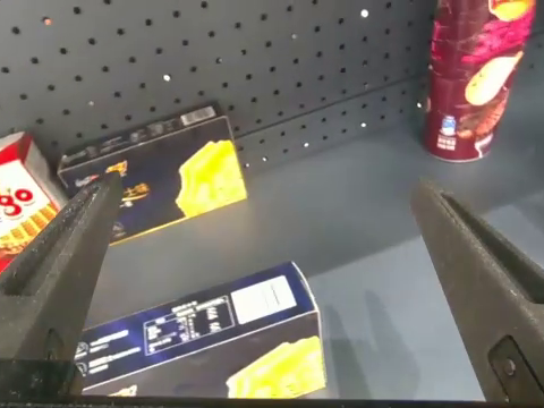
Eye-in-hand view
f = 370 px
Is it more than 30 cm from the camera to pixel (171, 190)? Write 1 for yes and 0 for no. 1
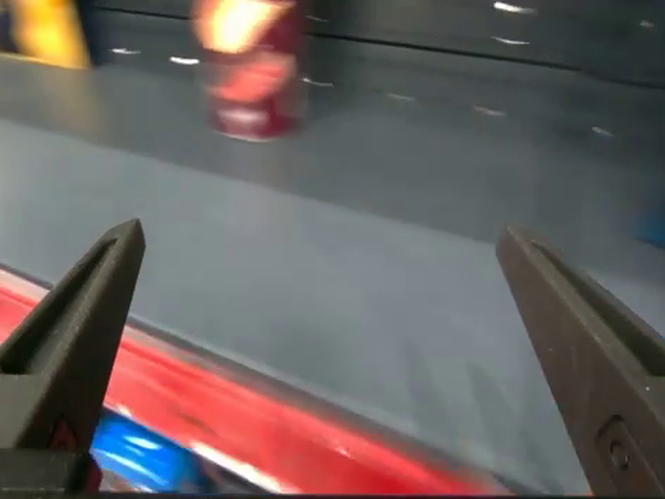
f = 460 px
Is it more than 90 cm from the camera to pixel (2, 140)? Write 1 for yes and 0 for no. 0
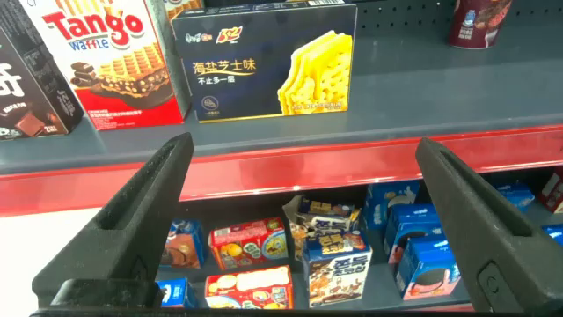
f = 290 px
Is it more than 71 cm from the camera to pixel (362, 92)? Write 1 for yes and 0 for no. 0
